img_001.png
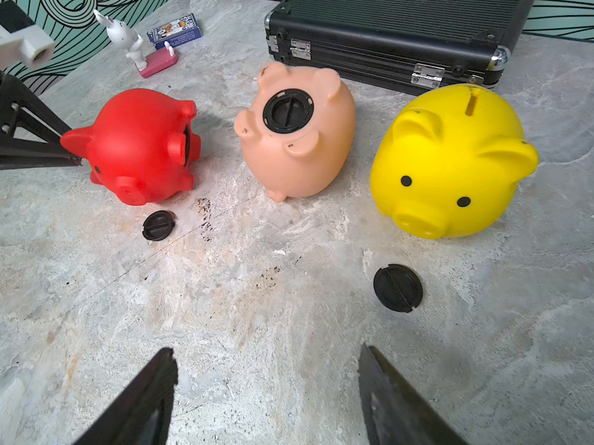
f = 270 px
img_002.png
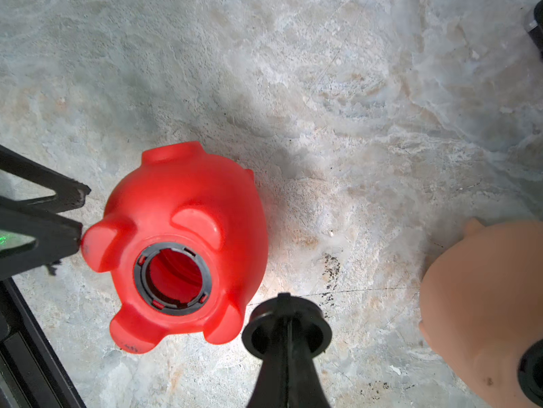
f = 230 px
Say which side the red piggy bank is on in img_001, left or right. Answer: Left
